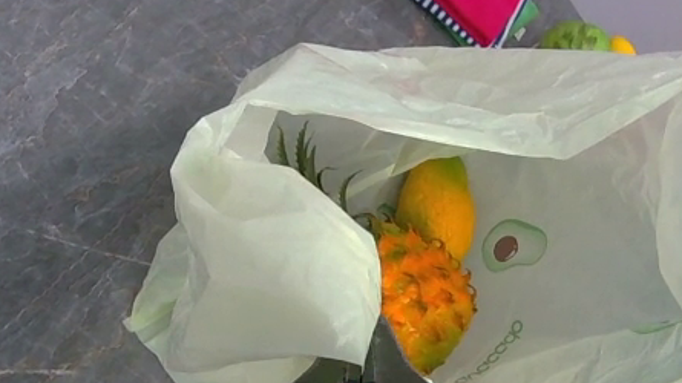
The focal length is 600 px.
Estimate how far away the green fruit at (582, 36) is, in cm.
57.3
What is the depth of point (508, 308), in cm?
44.4
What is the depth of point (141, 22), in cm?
44.3
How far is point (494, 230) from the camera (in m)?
0.453
